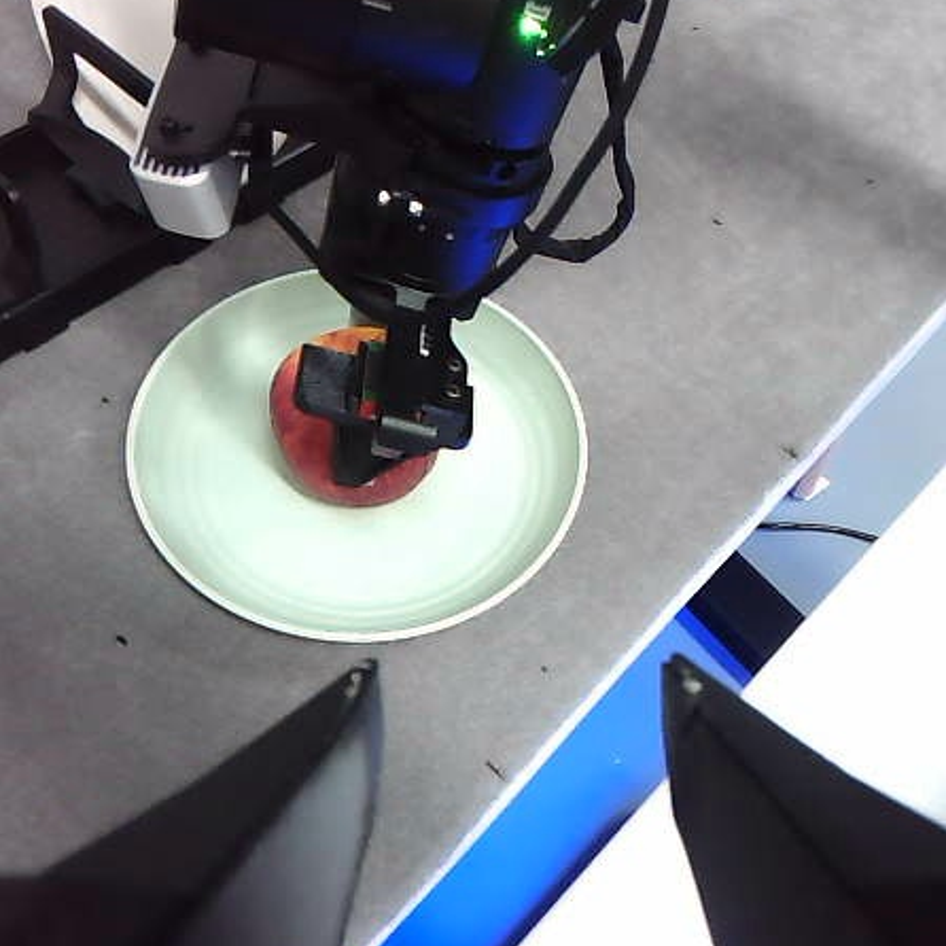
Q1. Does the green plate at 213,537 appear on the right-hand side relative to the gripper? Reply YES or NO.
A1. NO

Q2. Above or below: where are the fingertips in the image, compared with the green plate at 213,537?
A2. Below

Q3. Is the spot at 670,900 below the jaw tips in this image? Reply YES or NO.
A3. YES

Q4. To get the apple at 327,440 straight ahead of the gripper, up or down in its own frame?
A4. Down

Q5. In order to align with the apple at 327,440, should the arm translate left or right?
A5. Left

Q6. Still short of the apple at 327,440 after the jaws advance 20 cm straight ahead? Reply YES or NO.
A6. YES

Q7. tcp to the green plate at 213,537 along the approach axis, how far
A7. 261 mm

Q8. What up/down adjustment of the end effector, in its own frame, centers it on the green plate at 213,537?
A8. Down by 88 mm

